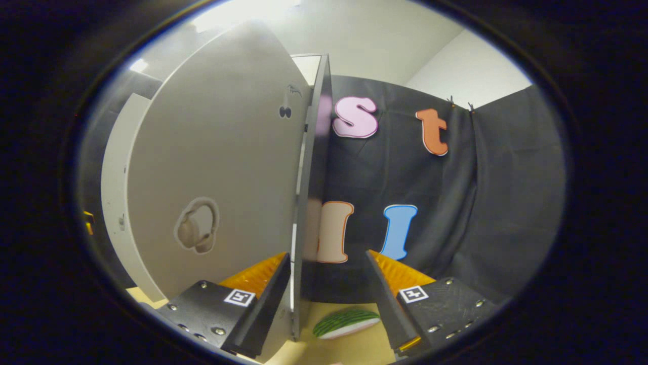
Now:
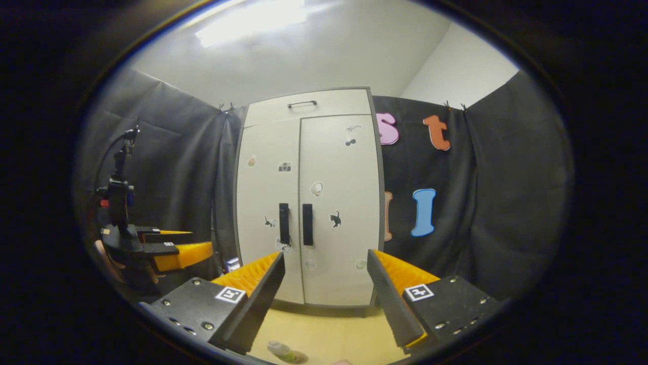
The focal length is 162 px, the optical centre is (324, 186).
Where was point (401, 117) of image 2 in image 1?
[385, 105]
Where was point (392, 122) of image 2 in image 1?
[371, 110]
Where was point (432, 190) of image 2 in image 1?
[413, 207]
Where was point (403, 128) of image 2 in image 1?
[385, 119]
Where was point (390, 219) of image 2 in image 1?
[346, 239]
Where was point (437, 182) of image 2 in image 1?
[421, 196]
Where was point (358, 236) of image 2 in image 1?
hidden
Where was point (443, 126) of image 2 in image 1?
[442, 125]
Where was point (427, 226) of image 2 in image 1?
[398, 251]
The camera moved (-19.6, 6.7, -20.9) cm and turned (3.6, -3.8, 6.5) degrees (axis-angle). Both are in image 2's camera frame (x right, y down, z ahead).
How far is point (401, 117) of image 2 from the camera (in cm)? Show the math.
Same point in image 1: (385, 105)
Lens distortion: too large to triangulate
Estimated depth ≈ 84.3 cm
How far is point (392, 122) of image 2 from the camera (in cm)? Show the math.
Same point in image 1: (371, 110)
Lens distortion: too large to triangulate
Estimated depth ≈ 84.9 cm
